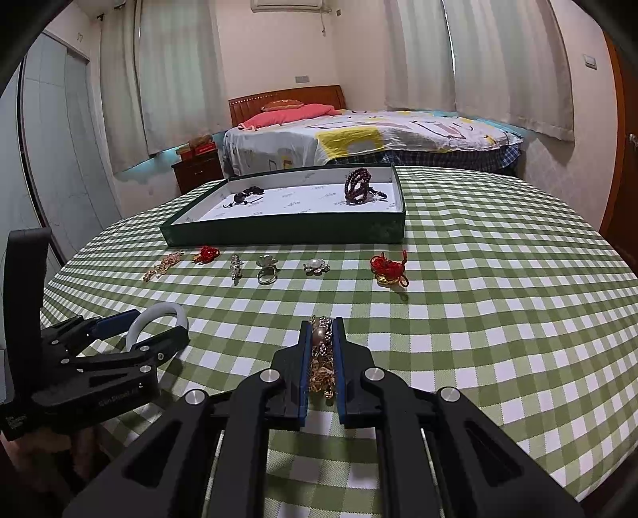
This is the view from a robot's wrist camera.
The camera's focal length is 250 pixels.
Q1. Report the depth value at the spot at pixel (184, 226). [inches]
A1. About 11.2 inches.

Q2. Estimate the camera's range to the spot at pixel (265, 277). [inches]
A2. About 8.9 inches.

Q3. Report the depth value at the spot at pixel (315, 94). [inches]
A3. About 92.7 inches.

